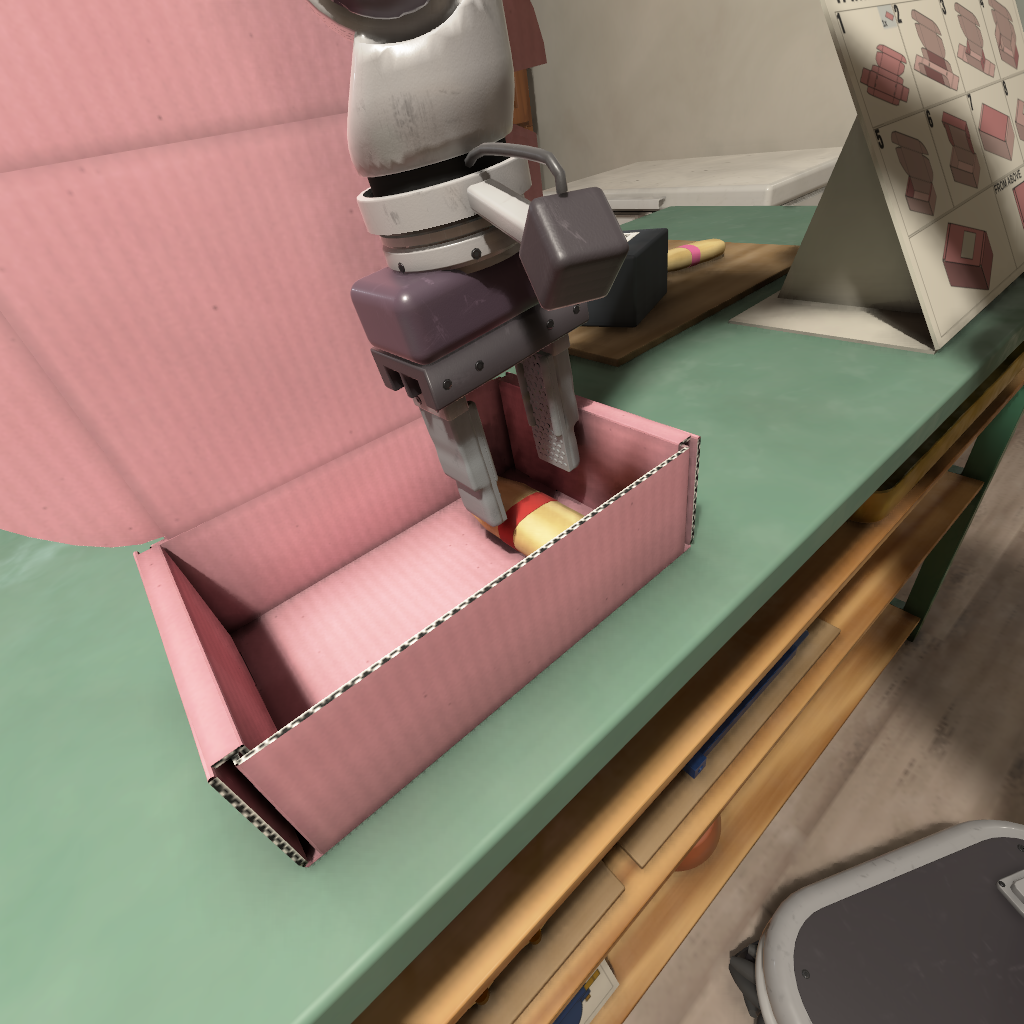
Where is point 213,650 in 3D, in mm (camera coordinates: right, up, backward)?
(-124, -58, -219)

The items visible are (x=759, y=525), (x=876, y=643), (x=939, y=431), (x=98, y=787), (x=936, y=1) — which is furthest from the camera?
(x=876, y=643)

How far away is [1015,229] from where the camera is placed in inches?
21.19

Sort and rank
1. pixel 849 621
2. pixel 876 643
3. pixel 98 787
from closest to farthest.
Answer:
pixel 98 787 < pixel 849 621 < pixel 876 643

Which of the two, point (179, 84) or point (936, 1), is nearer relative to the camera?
point (179, 84)

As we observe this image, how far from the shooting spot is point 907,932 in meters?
0.619

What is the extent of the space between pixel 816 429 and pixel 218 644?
406 mm

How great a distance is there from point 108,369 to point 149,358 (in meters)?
0.016

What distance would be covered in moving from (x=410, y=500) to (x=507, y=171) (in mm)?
214

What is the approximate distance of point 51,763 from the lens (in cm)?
26.3

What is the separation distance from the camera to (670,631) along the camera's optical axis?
0.266 meters

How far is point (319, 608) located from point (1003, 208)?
73.9 centimetres

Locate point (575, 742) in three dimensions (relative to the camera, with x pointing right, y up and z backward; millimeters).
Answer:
(28, -100, -228)

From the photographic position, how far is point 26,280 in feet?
0.658

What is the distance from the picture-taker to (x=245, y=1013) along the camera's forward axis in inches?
6.83

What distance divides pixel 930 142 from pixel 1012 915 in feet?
2.758

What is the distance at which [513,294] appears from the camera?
224mm

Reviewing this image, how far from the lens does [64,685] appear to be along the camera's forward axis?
30.3 cm

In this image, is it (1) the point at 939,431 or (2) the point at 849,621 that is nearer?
(1) the point at 939,431

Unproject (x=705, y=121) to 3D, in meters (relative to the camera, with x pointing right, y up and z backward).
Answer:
(0.682, 1.377, -1.852)

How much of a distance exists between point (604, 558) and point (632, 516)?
0.080 feet

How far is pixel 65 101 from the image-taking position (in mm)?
189
